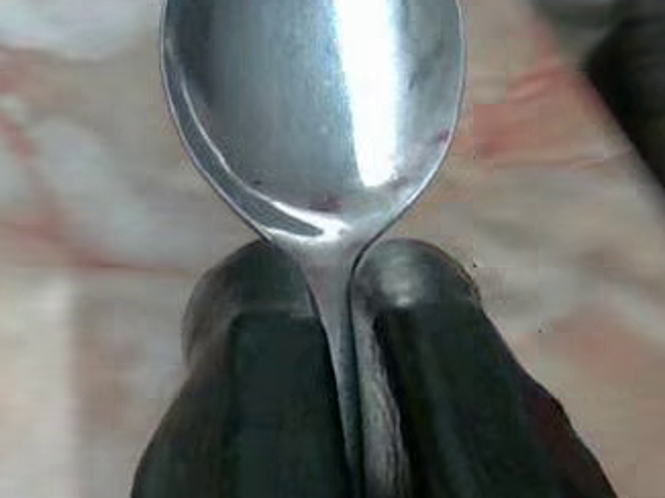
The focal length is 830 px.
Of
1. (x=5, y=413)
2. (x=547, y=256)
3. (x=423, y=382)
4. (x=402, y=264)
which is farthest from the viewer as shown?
(x=547, y=256)

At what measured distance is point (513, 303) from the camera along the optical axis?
0.215 metres

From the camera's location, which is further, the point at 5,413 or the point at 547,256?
the point at 547,256

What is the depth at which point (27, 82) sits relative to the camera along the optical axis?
223 mm

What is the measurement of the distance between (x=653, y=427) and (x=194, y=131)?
144 mm

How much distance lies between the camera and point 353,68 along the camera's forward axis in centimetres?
10.7

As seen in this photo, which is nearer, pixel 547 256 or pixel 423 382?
pixel 423 382

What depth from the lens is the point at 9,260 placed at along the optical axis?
18.2cm

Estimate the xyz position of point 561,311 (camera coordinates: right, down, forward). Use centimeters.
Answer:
(5.7, 1.6, 21.8)

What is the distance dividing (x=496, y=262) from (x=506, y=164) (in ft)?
0.131

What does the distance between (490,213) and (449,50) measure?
128 mm

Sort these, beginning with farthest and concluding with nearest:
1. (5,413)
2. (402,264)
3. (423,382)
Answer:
(5,413) → (402,264) → (423,382)

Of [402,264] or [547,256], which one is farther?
[547,256]

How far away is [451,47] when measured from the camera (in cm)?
11.1

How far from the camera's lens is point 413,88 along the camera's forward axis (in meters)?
0.108

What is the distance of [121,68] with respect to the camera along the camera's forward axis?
0.236 metres

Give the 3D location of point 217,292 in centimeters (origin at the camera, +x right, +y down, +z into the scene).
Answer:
(-1.2, 0.5, 8.8)

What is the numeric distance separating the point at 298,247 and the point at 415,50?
0.100 feet

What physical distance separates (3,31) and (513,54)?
16.5cm

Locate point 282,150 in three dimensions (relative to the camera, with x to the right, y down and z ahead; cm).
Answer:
(-0.6, -1.2, 10.4)

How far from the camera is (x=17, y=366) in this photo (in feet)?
0.540

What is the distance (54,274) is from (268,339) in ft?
0.411

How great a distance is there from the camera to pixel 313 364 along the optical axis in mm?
70
